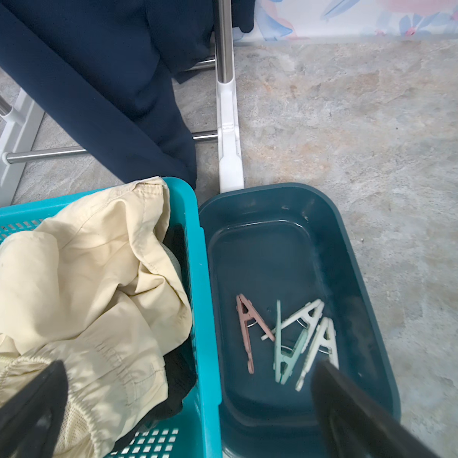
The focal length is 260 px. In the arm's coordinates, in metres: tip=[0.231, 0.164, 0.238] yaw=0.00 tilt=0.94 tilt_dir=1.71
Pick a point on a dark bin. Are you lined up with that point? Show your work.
Dark bin: pixel (270, 263)
Where the gripper would land, going straight down: (231, 369)
Error right in the image ≈ 0.055 m
Error up in the image ≈ 0.114 m
Image right, in the arm's axes = (cos(yaw), sin(yaw)) = (cos(0.00), sin(0.00)) = (1.000, 0.000)
Image up, in the arm's axes = (-sin(yaw), cos(yaw)) = (0.000, 1.000)
Move = error right × image right + error up × image up = 0.055 × (1.000, 0.000) + 0.114 × (0.000, 1.000) = (0.055, 0.114) m
Goal = tip + move = (0.231, 0.164) + (0.055, 0.114) = (0.286, 0.278) m
Distance to move = √(0.055² + 0.114²) = 0.127 m
Lined up (within 0.02 m)? 0.127 ≥ 0.02, so no
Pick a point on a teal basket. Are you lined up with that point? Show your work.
Teal basket: pixel (201, 277)
Where the gripper would land, going straight down: (231, 369)
Error right in the image ≈ -0.018 m
Error up in the image ≈ 0.071 m
Image right, in the arm's axes = (cos(yaw), sin(yaw)) = (cos(0.00), sin(0.00)) = (1.000, 0.000)
Image up, in the arm's axes = (-sin(yaw), cos(yaw)) = (0.000, 1.000)
Move = error right × image right + error up × image up = -0.018 × (1.000, 0.000) + 0.071 × (0.000, 1.000) = (-0.018, 0.071) m
Goal = tip + move = (0.231, 0.164) + (-0.018, 0.071) = (0.213, 0.235) m
Distance to move = √((-0.018)² + 0.071²) = 0.073 m
Lined up (within 0.02 m)? 0.073 ≥ 0.02, so no
